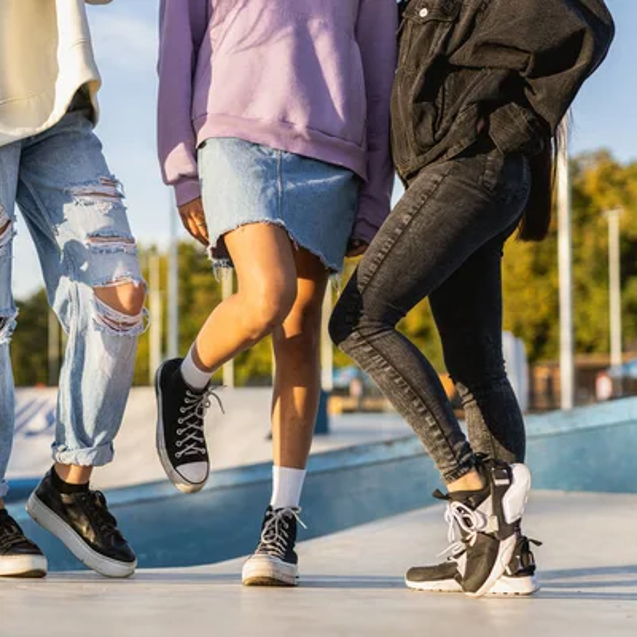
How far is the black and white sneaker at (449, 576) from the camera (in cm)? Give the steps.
Opposite edges: (406, 572), (536, 572)
True span across the view ≈ 31.7 cm
Span in the image = 536 - 406 = 130 px
Focal length ≈ 1140 px
Depth = focal length · true span / span in the image = 1140 · 31.7 / 130 = 278.0 cm
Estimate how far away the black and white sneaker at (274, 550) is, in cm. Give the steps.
Opposite edges: (271, 505), (271, 586)
True span across the view ≈ 21.3 cm
Span in the image = 586 - 505 = 81 px
Depth = focal length · true span / span in the image = 1140 · 21.3 / 81 = 299.8 cm
